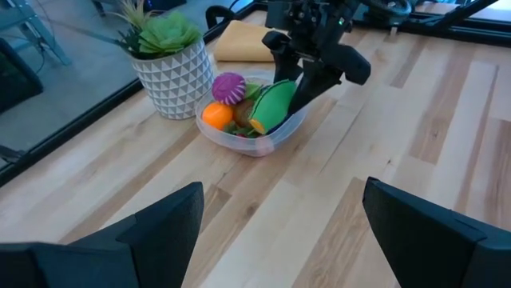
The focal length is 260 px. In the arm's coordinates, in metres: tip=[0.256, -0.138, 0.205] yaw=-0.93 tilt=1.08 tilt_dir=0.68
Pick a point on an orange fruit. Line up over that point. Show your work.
Orange fruit: at (215, 116)
Where the gripper would land: below the picture
Offset right in the picture ~ -0.092 m
Offset up in the picture ~ 0.257 m
Picture right, in the arm's axes = (cos(yaw), sin(yaw)) = (cos(-0.93), sin(-0.93)) = (0.598, -0.802)
Picture up, in the arm's axes = (-sin(yaw), cos(yaw)) = (0.802, 0.598)
Move = offset right * picture right + offset up * picture up = -0.092 * (0.598, -0.802) + 0.257 * (0.802, 0.598) = (0.151, 0.227) m
Goal = tip + move = (0.256, -0.138) + (0.151, 0.227) = (0.407, 0.089) m
Distance to move = sqrt(0.151**2 + 0.227**2) = 0.273 m
Lined up before moving (within 0.02 m)? 0.273 >= 0.02, so no
